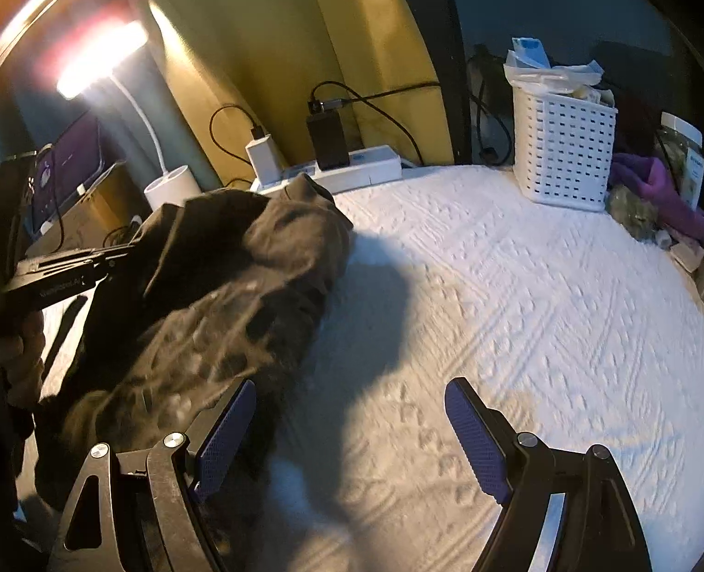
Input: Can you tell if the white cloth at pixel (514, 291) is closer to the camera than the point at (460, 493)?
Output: nope
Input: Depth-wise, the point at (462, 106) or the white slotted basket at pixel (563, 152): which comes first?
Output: the white slotted basket at pixel (563, 152)
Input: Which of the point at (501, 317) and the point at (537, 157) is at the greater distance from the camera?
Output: the point at (537, 157)
